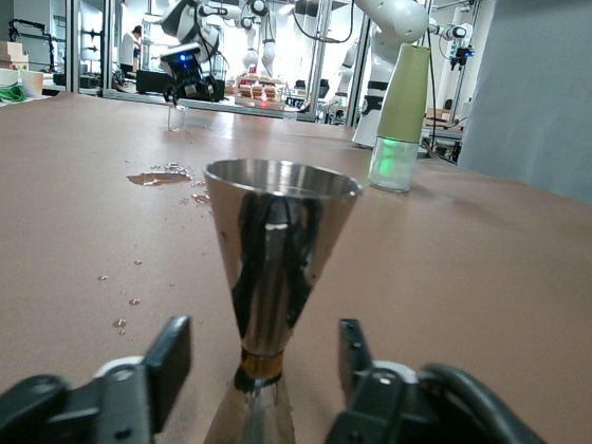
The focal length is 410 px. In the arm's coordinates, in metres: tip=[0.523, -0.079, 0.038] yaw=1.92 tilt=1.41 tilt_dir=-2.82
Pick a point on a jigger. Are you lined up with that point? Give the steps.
Jigger: at (278, 243)
Where the gripper would land if it went straight down: (254, 433)
Error right in the picture ≈ 0.001 m
Error up in the picture ≈ -0.026 m, ignoring height (the point only appears above the landing spot because of the viewpoint)
Picture right, in the arm's axes = (cos(yaw), sin(yaw)) = (cos(1.92), sin(1.92)) = (-0.342, 0.940)
Picture up, in the arm's axes = (-sin(yaw), cos(yaw)) = (-0.940, -0.342)
Move = error right × picture right + error up × picture up = 0.001 × (-0.342, 0.940) + (-0.026) × (-0.940, -0.342) = (0.024, 0.010) m
Target = tip + move = (0.523, -0.079) + (0.024, 0.010) = (0.547, -0.069) m
Length of the move = √(0.024² + 0.010²) = 0.026 m
Lined up (within 0.02 m)? 0.026 ≥ 0.02, so no
